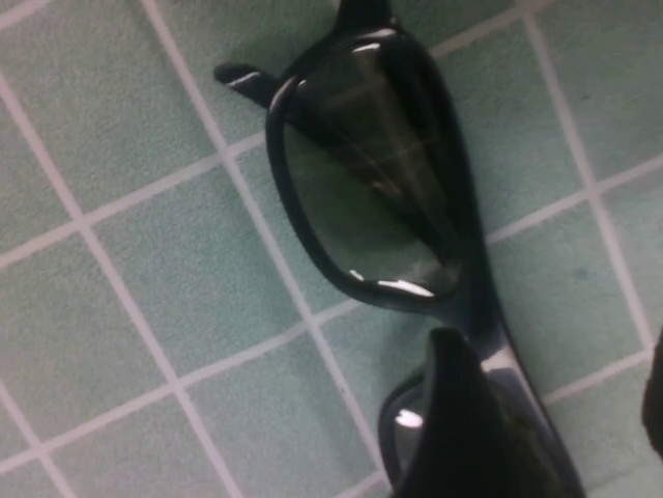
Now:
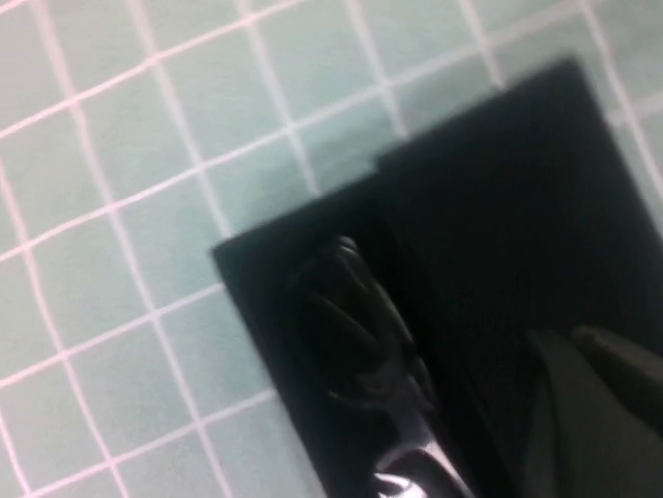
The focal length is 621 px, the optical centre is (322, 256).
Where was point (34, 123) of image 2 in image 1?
out of view
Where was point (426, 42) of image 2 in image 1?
out of view
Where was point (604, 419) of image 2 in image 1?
on the gripper
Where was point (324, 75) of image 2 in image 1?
out of view
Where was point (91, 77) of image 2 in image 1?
out of view
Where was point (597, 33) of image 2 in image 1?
out of view
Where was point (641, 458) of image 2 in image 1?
on the gripper
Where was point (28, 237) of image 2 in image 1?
out of view
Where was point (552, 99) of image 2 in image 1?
out of view
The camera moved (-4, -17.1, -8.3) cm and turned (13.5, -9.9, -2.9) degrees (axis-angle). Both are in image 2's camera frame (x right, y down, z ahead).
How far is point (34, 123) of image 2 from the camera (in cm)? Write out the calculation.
Match in image 1: out of view, so can't triangulate
Estimated depth: about 26.1 cm
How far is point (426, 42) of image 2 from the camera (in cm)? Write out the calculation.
Match in image 1: out of view, so can't triangulate
Estimated depth: about 24.7 cm
